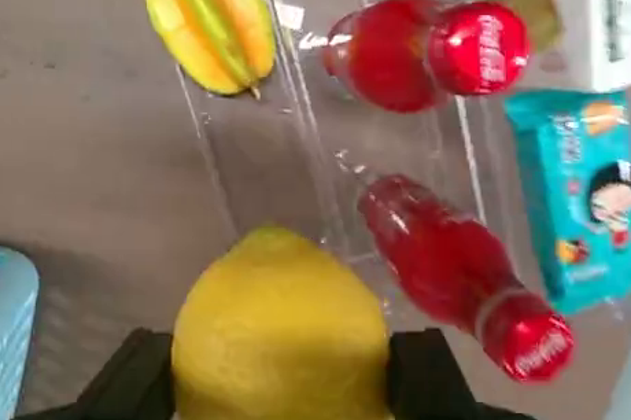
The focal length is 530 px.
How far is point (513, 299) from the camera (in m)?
0.190
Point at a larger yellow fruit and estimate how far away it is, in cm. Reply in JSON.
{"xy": [280, 346], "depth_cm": 11.8}
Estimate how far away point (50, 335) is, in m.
0.418
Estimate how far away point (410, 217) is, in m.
0.272
